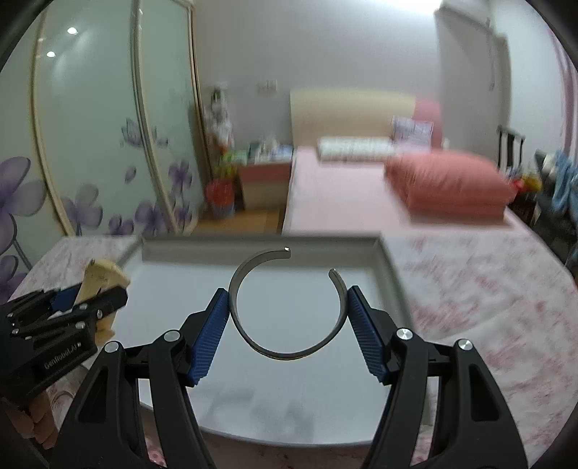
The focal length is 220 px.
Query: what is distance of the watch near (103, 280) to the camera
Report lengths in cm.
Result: 12.7 centimeters or so.
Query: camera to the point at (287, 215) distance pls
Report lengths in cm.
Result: I'd say 100.7 centimeters.
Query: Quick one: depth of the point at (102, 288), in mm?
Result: The camera is 123 millimeters from the point at (102, 288).
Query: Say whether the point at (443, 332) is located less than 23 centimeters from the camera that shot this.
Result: yes
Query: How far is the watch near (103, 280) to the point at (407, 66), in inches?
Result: 94.8 inches
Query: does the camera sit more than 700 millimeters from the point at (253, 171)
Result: yes
